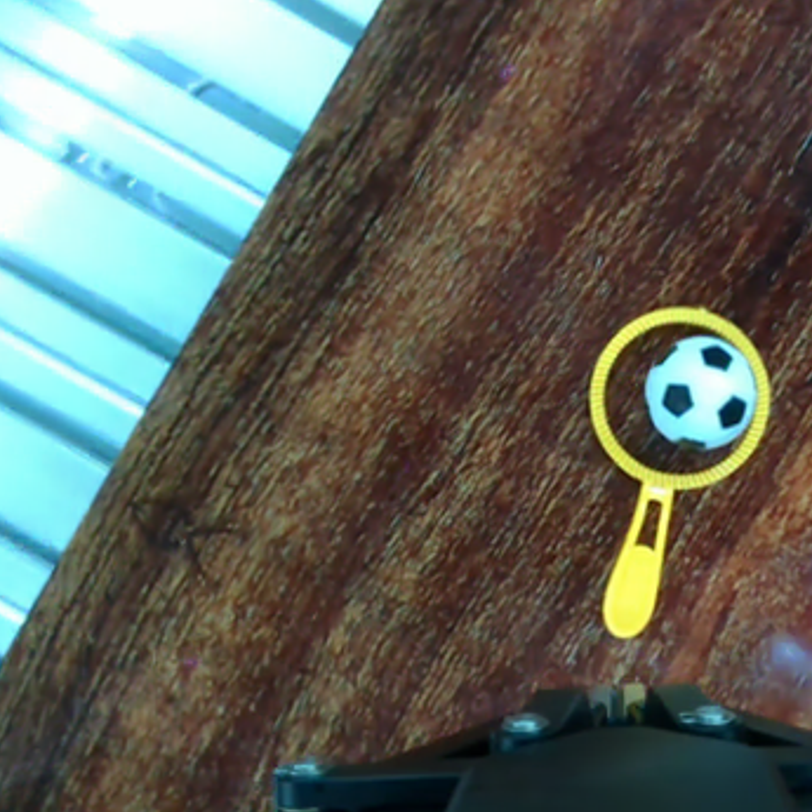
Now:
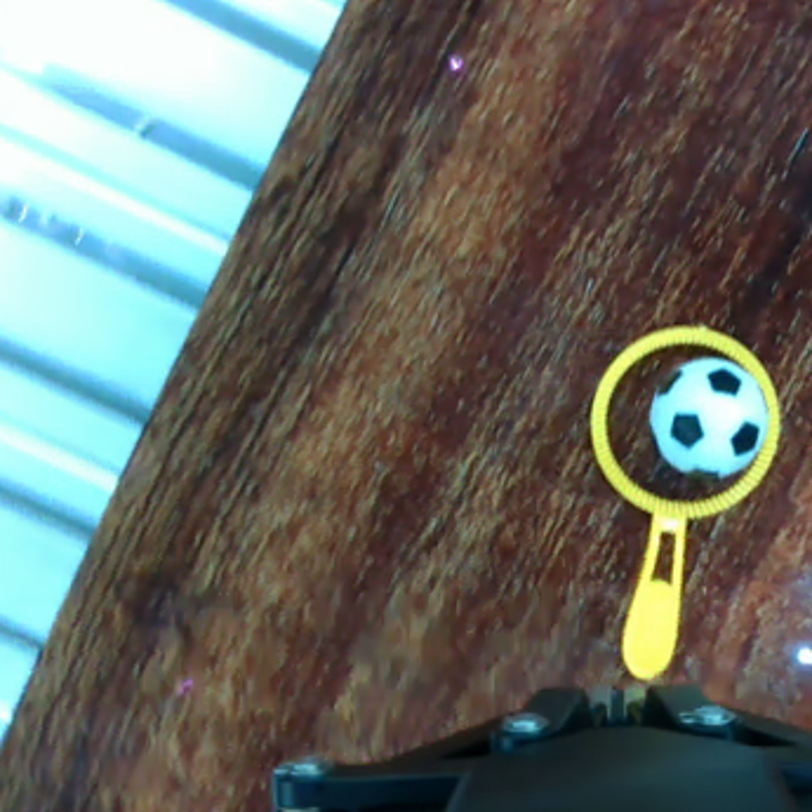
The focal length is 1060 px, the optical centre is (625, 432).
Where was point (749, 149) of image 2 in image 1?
[759, 144]
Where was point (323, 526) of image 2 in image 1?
[331, 468]
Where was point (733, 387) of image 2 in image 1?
[724, 362]
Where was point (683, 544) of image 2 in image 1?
[669, 514]
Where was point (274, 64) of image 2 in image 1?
[321, 37]
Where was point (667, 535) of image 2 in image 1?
[654, 503]
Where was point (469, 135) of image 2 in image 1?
[496, 114]
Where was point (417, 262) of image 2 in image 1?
[439, 229]
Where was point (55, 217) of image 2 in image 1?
[108, 164]
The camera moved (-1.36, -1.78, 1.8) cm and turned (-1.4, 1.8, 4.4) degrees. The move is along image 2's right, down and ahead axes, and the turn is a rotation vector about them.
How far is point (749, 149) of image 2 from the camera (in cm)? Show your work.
Match in image 1: (759, 144)
Lens distortion: small
With the camera's turn undone = (759, 144) rotated by (1.4, -1.8, -4.4) degrees = (703, 109)
Parallax in x = 703 - 749 = -46 px
Pixels from centre = 703 - 625 = 78 px
Depth = (focal length × move right - pixels from centre × move ahead) / parallax = (1060 × (-1.36) - 78 × 1.8) / (-46) = (-1441.6 - 140.4) / (-46) = -1582 / (-46) = 34.4 cm
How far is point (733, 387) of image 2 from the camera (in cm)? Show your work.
Match in image 1: (724, 362)
Lens distortion: small
With the camera's turn undone = (724, 362) rotated by (1.4, -1.8, -4.4) degrees = (684, 330)
Parallax in y = 330 - 387 = -57 px
Pixels from centre = 330 - 432 = -102 px
Depth = (focal length × move down - pixels from centre × move ahead) / parallax = (1060 × (-1.78) - (-102) × 1.8) / (-57) = (-1886.8 - (-183.6)) / (-57) = -1703.2 / (-57) = 29.9 cm
